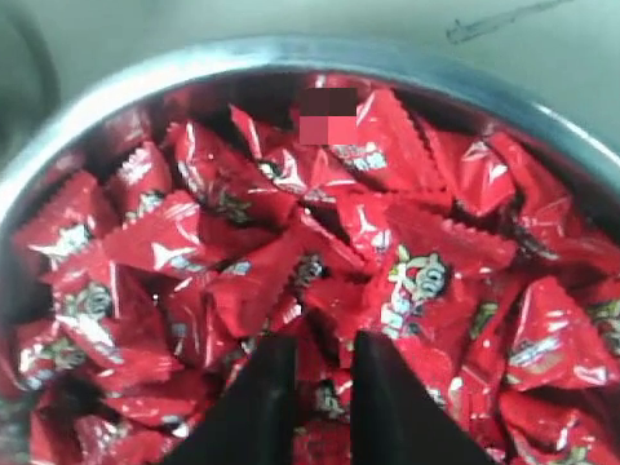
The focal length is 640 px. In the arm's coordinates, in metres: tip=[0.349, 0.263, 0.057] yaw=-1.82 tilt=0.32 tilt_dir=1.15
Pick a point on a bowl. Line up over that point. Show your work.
Bowl: pixel (258, 70)
Where the gripper would land: (373, 290)
Gap right in the picture ~ -0.029 m
Gap up in the picture ~ 0.053 m
Picture right, in the arm's axes = (cos(yaw), sin(yaw)) = (cos(-1.82), sin(-1.82)) = (-0.247, -0.969)
Picture up, in the arm's axes = (-sin(yaw), cos(yaw)) = (0.969, -0.247)
Move = gap right * picture right + gap up * picture up = -0.029 * (-0.247, -0.969) + 0.053 * (0.969, -0.247) = (0.059, 0.015) m
Goal = tip + move = (0.349, 0.263) + (0.059, 0.015) = (0.408, 0.278) m
Distance to move = sqrt(0.059**2 + 0.015**2) = 0.061 m
Lined up already (within 0.02 m)? 0.061 >= 0.02, so no
